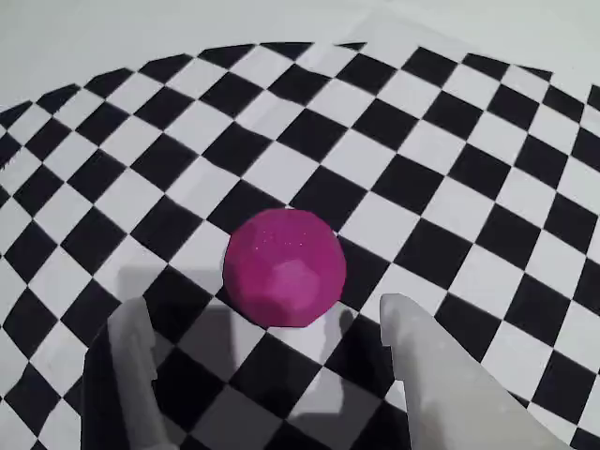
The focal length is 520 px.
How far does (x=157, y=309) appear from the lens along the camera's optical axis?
0.502 feet

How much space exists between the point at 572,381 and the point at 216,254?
12.3 centimetres

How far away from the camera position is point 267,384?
0.14 m

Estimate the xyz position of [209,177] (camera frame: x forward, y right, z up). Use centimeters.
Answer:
(18.0, -4.6, 1.6)

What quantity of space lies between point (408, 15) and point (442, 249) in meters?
0.13

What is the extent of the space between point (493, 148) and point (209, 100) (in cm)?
11.5

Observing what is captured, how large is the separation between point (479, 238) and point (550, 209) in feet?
0.11

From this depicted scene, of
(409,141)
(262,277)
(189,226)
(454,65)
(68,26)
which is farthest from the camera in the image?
(68,26)

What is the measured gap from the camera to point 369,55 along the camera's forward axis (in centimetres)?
21.5

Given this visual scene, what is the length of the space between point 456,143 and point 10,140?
0.652ft

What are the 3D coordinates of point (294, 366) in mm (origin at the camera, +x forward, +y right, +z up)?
(145, -12, -42)

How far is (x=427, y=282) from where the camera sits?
15.9cm

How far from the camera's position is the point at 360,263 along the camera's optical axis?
0.16 metres

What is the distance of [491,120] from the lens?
196mm

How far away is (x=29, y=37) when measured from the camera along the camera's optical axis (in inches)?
9.24

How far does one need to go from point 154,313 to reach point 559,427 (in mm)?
133

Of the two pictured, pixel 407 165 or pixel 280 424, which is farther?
pixel 407 165

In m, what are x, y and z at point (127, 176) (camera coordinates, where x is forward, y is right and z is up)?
(0.179, -0.079, 0.017)

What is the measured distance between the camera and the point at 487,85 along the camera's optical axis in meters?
0.21

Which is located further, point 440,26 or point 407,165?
point 440,26

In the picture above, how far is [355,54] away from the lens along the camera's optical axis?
215 millimetres

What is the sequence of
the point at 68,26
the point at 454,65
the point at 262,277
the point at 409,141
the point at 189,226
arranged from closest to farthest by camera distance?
1. the point at 262,277
2. the point at 189,226
3. the point at 409,141
4. the point at 454,65
5. the point at 68,26

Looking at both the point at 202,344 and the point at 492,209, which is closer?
the point at 202,344
